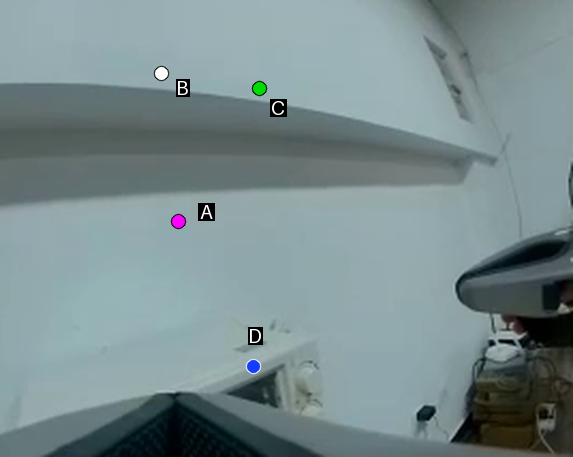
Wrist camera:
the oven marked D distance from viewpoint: 16.8 inches
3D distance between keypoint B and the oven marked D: 21.2 inches
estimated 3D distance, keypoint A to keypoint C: 14.2 inches
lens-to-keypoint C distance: 28.8 inches
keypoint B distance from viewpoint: 21.7 inches
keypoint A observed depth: 27.3 inches
